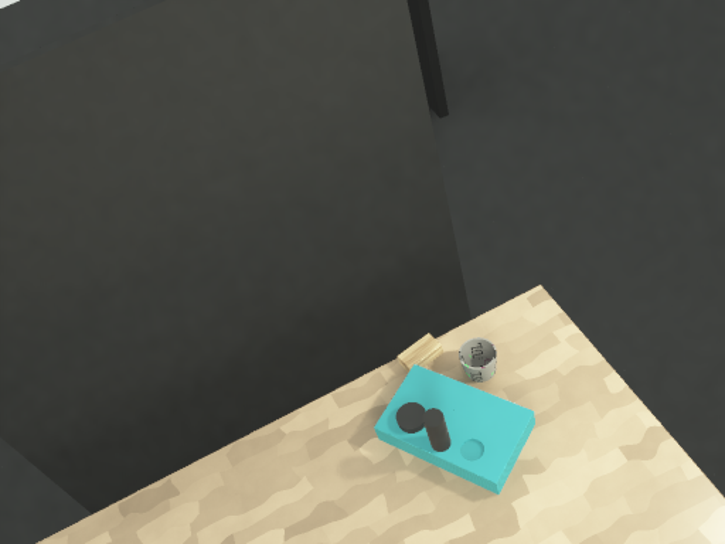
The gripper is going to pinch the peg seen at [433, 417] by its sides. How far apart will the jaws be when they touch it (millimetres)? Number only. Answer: 27
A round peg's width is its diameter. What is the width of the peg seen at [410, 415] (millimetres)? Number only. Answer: 41
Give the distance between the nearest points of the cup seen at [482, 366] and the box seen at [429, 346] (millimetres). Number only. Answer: 39
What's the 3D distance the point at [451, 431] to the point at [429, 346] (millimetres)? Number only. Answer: 152
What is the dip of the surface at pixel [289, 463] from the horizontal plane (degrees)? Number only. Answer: 0
